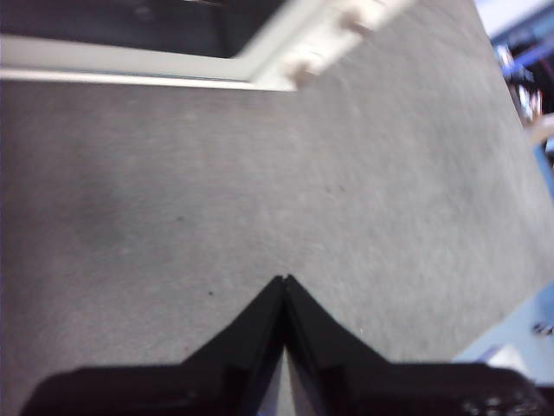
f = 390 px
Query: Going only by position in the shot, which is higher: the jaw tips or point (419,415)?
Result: the jaw tips
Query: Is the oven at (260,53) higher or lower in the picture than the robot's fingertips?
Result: higher
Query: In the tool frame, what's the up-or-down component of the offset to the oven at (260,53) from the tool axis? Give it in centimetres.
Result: up 8 centimeters
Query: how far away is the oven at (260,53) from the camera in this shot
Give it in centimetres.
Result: approx. 35 centimeters
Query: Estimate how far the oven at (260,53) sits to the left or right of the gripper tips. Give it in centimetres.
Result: left 2 centimeters
